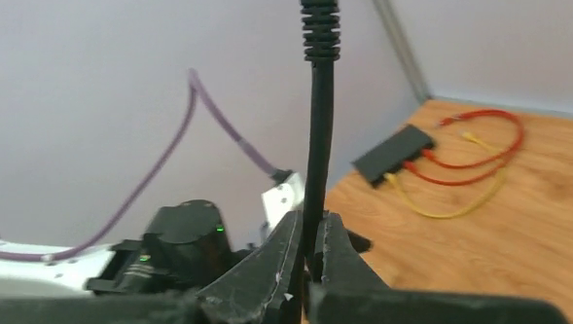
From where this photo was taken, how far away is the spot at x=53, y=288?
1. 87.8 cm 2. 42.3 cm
2. 42.3 cm

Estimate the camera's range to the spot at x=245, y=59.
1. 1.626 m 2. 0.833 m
2. 0.833 m

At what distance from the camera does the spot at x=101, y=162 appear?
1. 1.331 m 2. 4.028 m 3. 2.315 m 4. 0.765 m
4. 0.765 m

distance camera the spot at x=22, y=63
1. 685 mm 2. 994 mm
1. 685 mm

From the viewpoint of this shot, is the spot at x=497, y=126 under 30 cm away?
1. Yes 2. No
2. No

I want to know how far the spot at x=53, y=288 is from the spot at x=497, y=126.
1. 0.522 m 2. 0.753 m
2. 0.753 m

